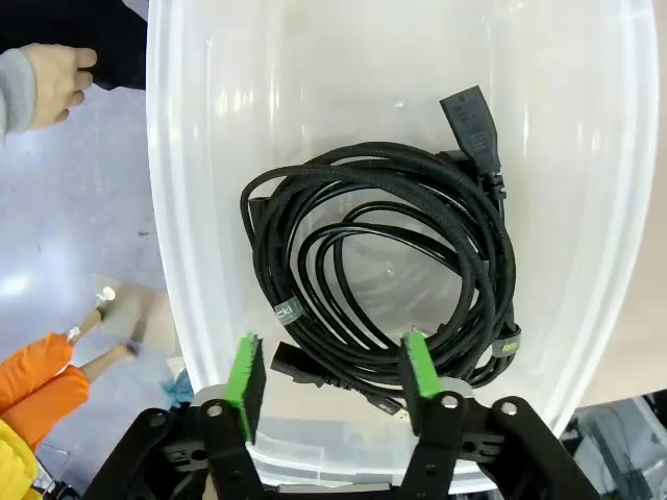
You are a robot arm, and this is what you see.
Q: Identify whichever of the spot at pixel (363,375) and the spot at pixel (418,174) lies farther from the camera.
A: The spot at pixel (363,375)
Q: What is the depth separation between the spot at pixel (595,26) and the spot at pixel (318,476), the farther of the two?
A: 8.9 centimetres
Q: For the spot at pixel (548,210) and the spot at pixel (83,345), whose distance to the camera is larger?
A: The spot at pixel (83,345)
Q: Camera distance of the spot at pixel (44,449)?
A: 209.5 centimetres
